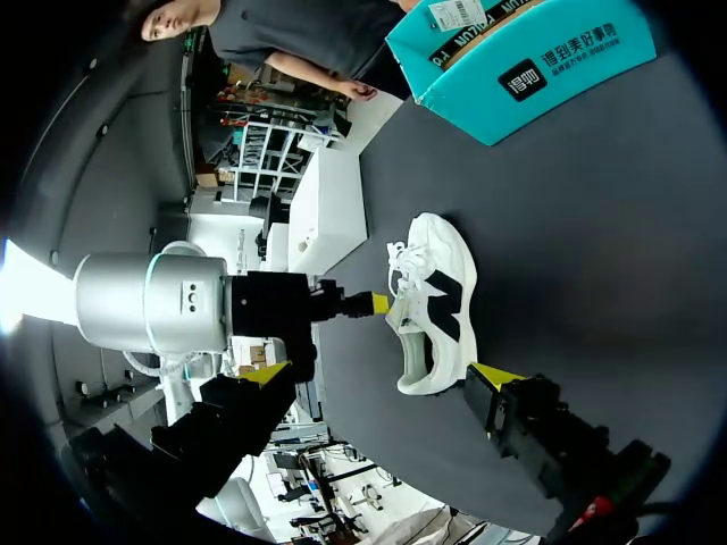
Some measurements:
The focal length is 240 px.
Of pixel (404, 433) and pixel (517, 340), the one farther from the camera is pixel (404, 433).
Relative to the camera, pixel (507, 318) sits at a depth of thirty centimetres.
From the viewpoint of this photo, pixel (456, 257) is thirty-four centimetres away.
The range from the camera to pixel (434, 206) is forty-three centimetres.
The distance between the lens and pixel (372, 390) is sixty-one centimetres.
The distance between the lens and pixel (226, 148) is two hundred sixty-five centimetres.
